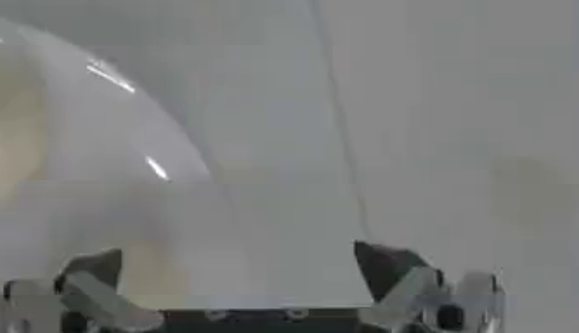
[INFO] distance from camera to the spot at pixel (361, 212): 48.8 cm
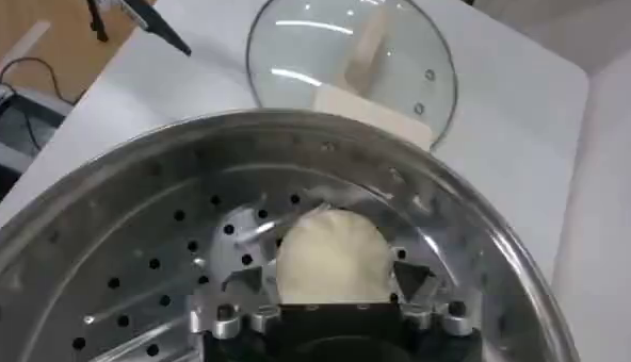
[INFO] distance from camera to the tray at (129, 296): 20.2 cm
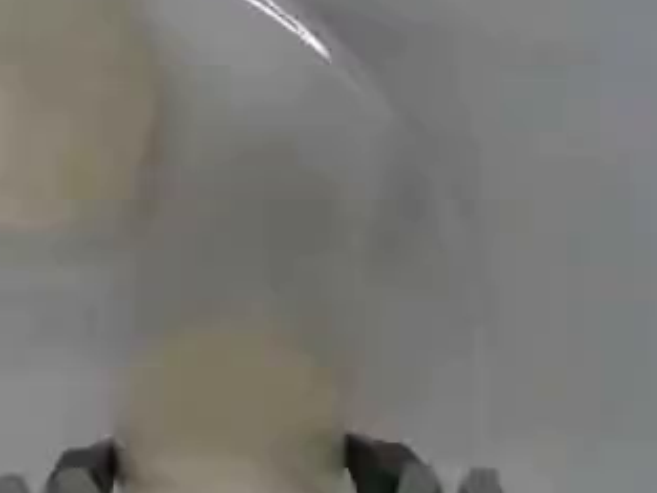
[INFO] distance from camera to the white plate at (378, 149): 23.1 cm
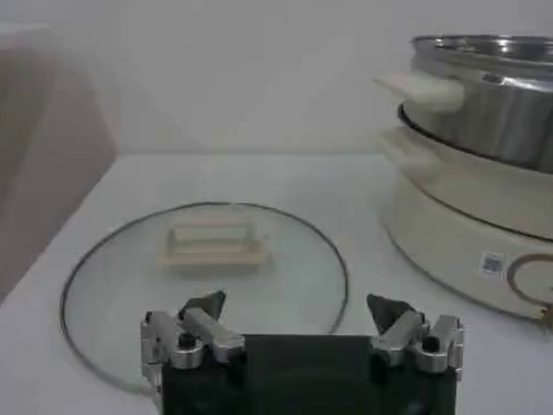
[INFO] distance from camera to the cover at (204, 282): 38.5 cm
